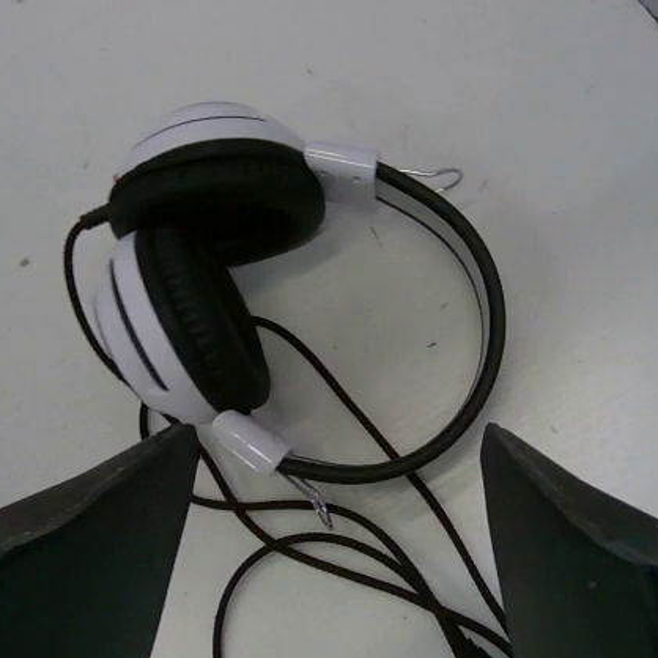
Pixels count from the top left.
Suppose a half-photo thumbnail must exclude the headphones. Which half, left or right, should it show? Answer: right
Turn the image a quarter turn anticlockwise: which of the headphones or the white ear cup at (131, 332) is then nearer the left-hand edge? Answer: the headphones
